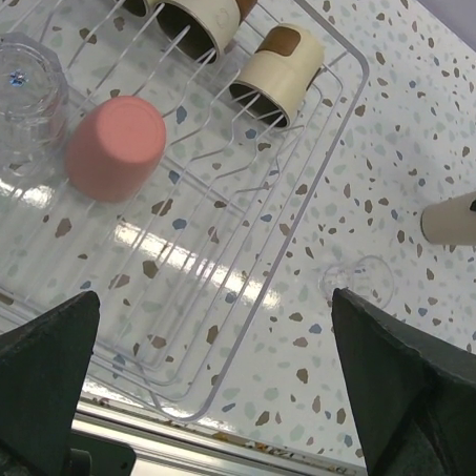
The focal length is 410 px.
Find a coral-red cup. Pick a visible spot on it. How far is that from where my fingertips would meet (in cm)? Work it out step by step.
Where the fingertips would meet: at (216, 295), depth: about 14.8 cm
Coral-red cup: at (115, 147), depth: about 29.2 cm
Ahead = object depth - fingertip depth = 29.2 - 14.8 = 14.4 cm
Right of the fingertips: about -8.0 cm
Down from the fingertips: about -8.1 cm
Straight-line distance = sqrt(ahead^2 + right^2 + down^2) = sqrt(14.4^2 + (-8.0)^2 + (-8.1)^2) = 18.4 cm
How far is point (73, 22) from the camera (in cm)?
41.9
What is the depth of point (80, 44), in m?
0.42
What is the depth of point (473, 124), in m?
0.70
